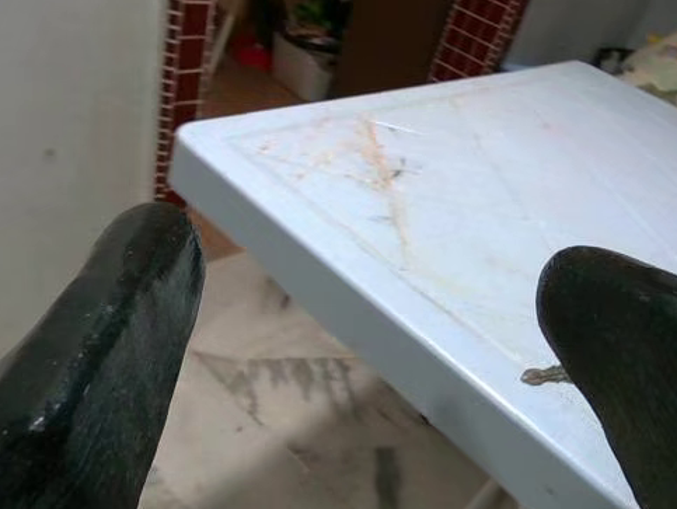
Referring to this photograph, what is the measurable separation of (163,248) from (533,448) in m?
0.230

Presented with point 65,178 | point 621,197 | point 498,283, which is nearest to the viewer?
point 498,283

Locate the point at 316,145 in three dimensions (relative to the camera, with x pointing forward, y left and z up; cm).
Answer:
(43.4, 1.8, 8.4)

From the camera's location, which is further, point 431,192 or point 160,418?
point 431,192

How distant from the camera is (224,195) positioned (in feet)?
1.231

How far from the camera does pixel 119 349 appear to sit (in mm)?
66

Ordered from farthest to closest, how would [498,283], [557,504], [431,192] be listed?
1. [431,192]
2. [498,283]
3. [557,504]

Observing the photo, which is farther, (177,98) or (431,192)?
(177,98)

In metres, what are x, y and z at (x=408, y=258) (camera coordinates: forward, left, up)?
(0.345, -0.042, -0.002)

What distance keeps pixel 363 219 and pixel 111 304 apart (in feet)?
0.996

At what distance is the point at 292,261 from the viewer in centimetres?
34.6

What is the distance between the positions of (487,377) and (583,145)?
1.358 feet

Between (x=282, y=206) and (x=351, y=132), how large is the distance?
0.462 feet

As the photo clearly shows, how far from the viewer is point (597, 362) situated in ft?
0.290

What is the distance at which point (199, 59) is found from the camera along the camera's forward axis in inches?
32.66

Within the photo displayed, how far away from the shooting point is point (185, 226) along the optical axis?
3.67 inches

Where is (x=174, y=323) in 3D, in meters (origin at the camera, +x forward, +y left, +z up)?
(0.086, 0.025, -0.010)

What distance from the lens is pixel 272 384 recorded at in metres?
1.146

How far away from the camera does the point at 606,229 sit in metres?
0.451

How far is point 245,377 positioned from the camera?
114.4cm

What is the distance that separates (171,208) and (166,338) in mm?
24

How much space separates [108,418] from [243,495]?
969 millimetres

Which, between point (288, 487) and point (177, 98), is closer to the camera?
point (177, 98)
